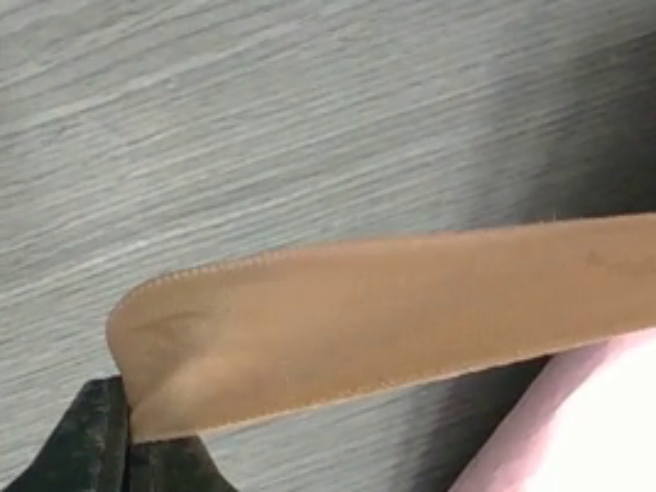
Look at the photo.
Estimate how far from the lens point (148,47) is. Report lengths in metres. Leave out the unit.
0.214
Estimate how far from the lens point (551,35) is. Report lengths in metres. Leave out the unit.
0.249
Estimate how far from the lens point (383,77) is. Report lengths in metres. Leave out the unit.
0.238
